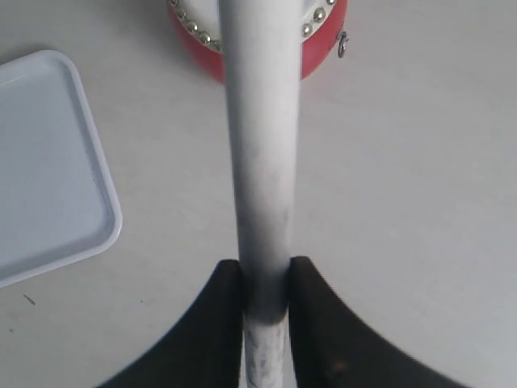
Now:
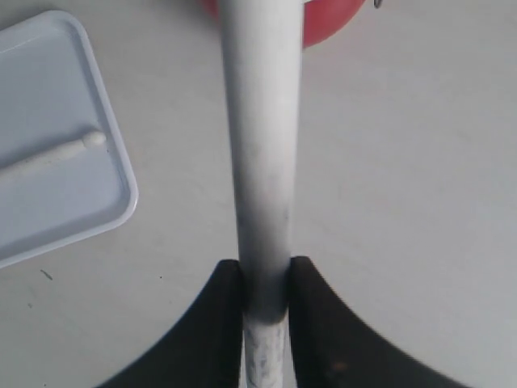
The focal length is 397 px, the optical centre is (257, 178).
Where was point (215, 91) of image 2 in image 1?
[197, 125]
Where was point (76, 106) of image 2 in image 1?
[64, 137]
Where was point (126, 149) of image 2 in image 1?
[111, 178]
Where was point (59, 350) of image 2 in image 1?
[38, 376]
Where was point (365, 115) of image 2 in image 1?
[333, 149]
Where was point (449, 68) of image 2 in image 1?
[406, 108]
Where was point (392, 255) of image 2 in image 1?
[359, 276]
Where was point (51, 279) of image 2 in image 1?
[33, 304]
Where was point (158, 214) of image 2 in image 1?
[141, 240]
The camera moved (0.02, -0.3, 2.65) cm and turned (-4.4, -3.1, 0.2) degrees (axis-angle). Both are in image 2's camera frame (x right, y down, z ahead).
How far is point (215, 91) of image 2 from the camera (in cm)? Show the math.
Same point in image 1: (197, 125)
Lens distortion: small
With the camera's turn undone = (197, 125) rotated by (4.4, 3.1, -0.2) degrees = (218, 94)
Parallax in x = 218 - 215 = 3 px, too small to triangulate
Estimated depth ≈ 33.8 cm
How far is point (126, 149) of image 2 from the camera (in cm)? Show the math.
Same point in image 1: (111, 178)
Lens distortion: small
With the camera's turn undone = (111, 178) rotated by (4.4, 3.1, -0.2) degrees = (135, 148)
Parallax in x = 135 - 126 = 9 px, too small to triangulate
Estimated depth ≈ 34.8 cm
